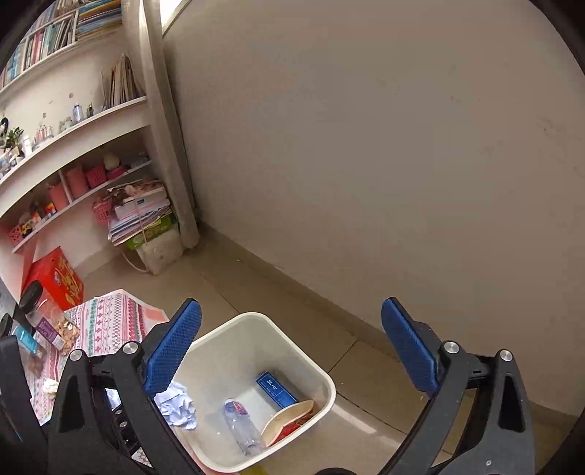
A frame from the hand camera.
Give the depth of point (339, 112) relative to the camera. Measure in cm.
33.3 cm.
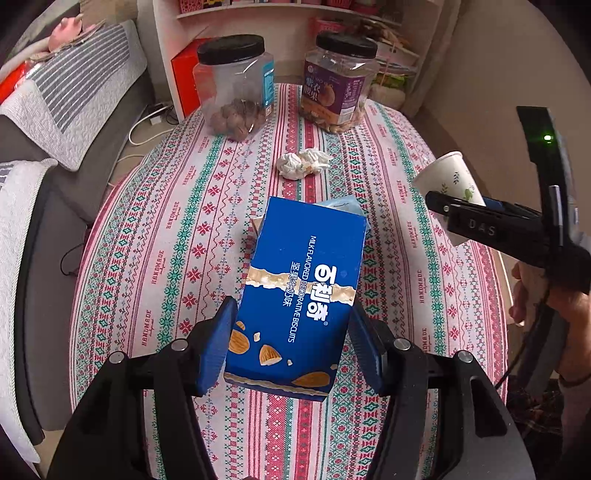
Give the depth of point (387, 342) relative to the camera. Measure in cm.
7.6 cm.
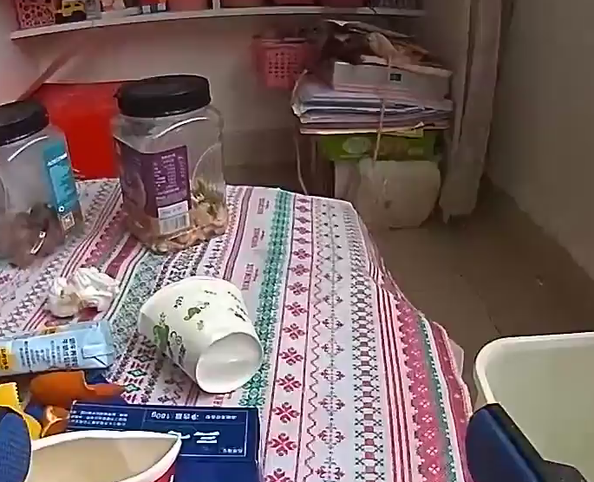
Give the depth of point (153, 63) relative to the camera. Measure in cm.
130.9 cm.
